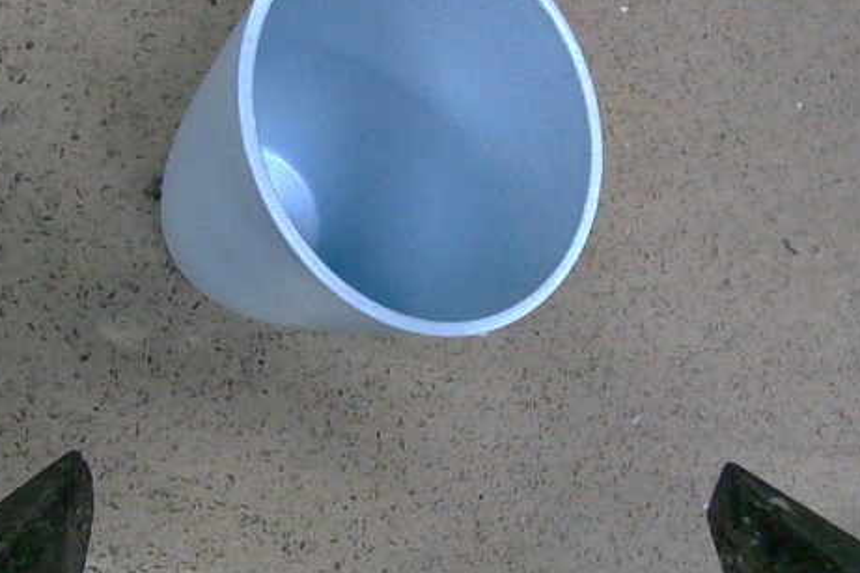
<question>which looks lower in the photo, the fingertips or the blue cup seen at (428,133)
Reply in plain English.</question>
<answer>The fingertips are lower in the photo.</answer>
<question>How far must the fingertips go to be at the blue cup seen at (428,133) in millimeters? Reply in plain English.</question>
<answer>The blue cup seen at (428,133) is located 117 mm from the end effector's fingertips.</answer>
